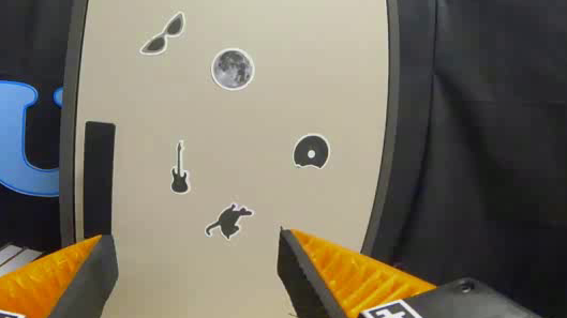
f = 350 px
Can you tell how far the dark vertical handle near (99, 176) is from the camera? 32.7 cm.
closest to cam between pixel (265, 119) and pixel (490, 116)? Pixel (265, 119).
I need to know: is pixel (163, 16) nearer the camera than pixel (346, 196) is? Reply YES or NO. YES.
